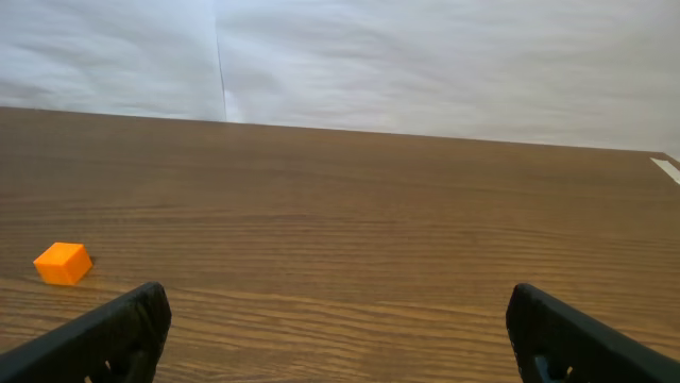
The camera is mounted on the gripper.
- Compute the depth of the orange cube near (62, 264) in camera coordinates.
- Estimated at 297mm.
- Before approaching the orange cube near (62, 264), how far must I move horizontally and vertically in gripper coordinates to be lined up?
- You'd move 242mm left and 120mm down.
